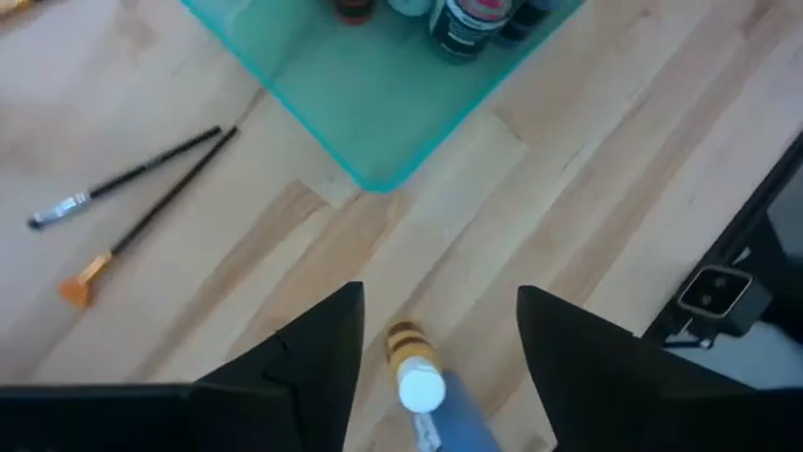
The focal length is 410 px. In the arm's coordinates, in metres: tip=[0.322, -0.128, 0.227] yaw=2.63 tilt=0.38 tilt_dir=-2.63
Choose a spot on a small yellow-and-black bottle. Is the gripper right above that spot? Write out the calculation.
Small yellow-and-black bottle: at (419, 376)
Where the gripper would land: (362, 247)
Offset right in the image ≈ 0.022 m
Offset up in the image ≈ -0.068 m
Image right, in the arm's axes = (cos(yaw), sin(yaw)) = (cos(2.63), sin(2.63)) = (-0.872, 0.490)
Image up, in the arm's axes = (-sin(yaw), cos(yaw)) = (-0.490, -0.872)
Move = offset right × image right + offset up × image up = 0.022 × (-0.872, 0.490) + (-0.068) × (-0.490, -0.872) = (0.014, 0.070) m
Goal = tip + move = (0.322, -0.128) + (0.014, 0.070) = (0.336, -0.058) m
Length of the move = √(0.014² + 0.070²) = 0.071 m
Lined up (within 0.02 m)? 0.071 ≥ 0.02, so no
